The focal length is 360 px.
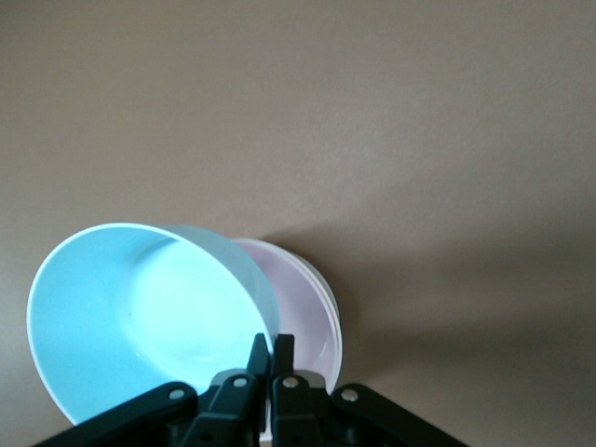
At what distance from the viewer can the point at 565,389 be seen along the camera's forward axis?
0.202 metres

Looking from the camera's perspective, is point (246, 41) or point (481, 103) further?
point (246, 41)

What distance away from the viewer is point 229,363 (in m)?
0.190

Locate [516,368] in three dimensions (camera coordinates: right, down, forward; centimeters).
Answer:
(12.7, 8.4, 21.0)

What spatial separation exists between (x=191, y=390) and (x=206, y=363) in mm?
85

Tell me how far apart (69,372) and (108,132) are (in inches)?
7.97

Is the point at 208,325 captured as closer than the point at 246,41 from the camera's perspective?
Yes

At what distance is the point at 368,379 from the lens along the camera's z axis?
0.779 ft

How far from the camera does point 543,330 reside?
205 mm

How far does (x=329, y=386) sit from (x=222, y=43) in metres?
0.247

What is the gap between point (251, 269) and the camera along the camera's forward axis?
15.6 cm

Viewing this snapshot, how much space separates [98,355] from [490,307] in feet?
0.713

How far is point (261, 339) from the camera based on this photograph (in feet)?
0.489

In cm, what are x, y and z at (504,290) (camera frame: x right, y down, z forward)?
(12.0, 3.8, 21.0)

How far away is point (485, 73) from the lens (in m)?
0.208

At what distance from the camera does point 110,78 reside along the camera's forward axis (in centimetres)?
29.5

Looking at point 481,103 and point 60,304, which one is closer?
point 60,304
